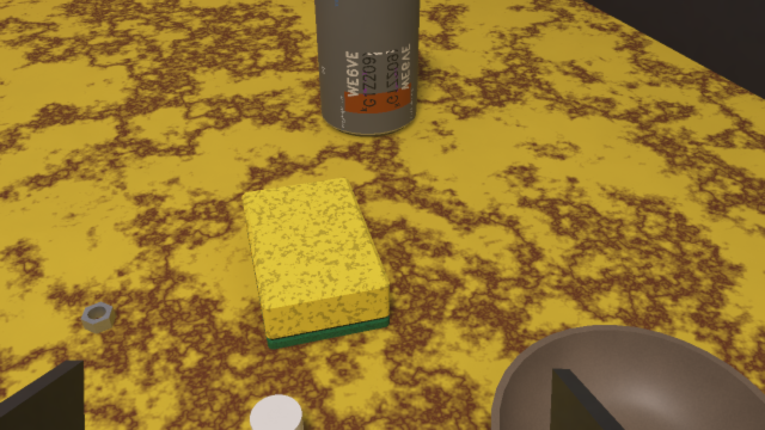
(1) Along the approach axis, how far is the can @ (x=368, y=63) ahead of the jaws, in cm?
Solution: Estimated 30.3 cm.
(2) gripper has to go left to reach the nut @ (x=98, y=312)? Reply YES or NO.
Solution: YES
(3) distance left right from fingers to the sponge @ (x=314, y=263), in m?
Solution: Estimate: 0.017 m left.
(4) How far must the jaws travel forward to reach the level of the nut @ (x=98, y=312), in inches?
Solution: Approx. 7.8 in.
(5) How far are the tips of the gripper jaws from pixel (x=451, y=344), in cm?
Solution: 19.2 cm from the fingertips.
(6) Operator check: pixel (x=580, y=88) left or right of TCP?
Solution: Going by the photo, right.
